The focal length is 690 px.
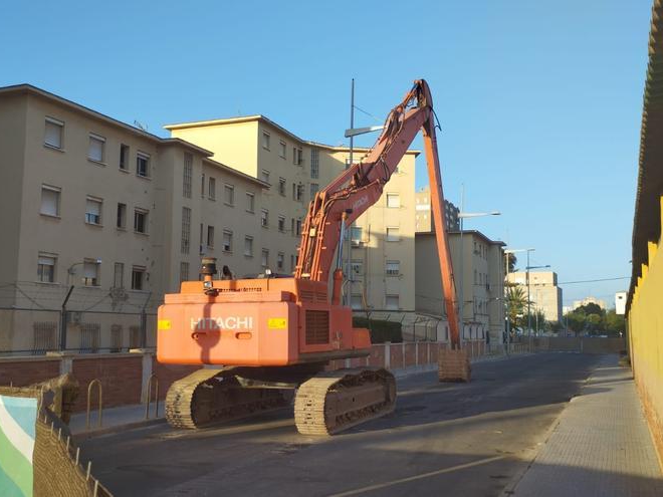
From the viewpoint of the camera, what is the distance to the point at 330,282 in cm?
1414

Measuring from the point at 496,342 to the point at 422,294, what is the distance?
12998 mm

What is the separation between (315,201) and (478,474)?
7.01m

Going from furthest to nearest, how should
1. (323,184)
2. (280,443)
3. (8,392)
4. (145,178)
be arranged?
1. (323,184)
2. (145,178)
3. (280,443)
4. (8,392)

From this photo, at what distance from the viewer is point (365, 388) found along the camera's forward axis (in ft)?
46.8

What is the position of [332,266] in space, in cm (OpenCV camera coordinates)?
(1, 38, 1442)

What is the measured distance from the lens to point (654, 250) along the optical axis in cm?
1403

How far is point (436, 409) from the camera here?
16395 millimetres

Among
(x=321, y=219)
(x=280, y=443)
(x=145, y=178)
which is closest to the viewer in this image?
(x=280, y=443)

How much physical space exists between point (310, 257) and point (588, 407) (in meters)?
7.87

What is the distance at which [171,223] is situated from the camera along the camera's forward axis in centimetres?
3149

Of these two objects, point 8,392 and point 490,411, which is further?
point 490,411

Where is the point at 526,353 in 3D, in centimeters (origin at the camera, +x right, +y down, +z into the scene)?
(1983, 1071, 7002)

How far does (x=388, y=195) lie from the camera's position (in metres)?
57.7

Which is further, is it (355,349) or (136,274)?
(136,274)

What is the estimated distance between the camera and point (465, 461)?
32.2ft

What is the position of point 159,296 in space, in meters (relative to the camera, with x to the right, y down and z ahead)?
(-7.92, 2.22, 31.37)

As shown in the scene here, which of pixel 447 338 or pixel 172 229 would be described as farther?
pixel 447 338

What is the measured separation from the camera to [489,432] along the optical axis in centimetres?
1272

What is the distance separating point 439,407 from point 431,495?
30.6ft

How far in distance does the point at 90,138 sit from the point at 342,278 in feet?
58.5

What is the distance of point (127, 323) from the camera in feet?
82.7

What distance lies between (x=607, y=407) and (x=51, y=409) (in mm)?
15316
